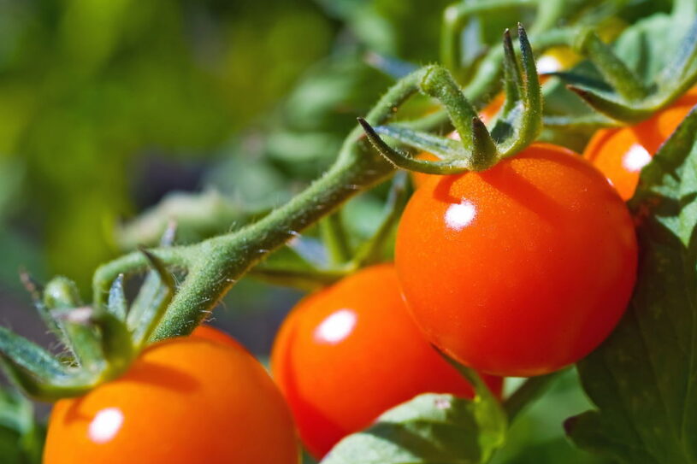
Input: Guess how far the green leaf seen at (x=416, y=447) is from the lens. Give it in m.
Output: 0.172 meters
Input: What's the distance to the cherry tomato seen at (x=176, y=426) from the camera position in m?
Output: 0.156 meters
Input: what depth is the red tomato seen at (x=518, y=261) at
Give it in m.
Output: 0.156 meters
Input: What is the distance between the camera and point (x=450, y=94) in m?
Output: 0.162 meters
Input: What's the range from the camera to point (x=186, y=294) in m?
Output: 0.169 meters
